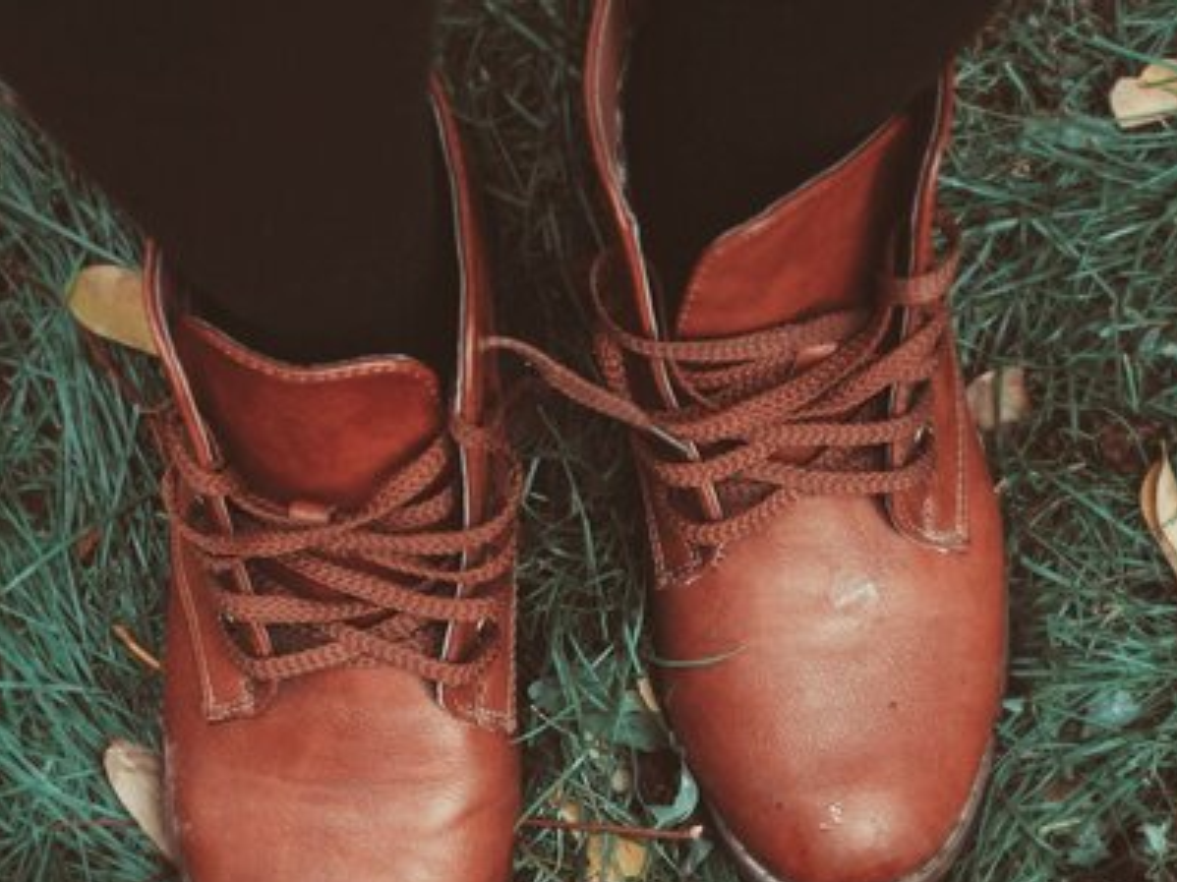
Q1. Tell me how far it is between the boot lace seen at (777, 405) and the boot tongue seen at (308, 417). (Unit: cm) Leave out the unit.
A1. 12.7

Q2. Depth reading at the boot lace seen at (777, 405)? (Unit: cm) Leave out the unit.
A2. 65.9

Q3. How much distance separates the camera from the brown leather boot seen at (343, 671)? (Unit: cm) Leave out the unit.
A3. 67.2

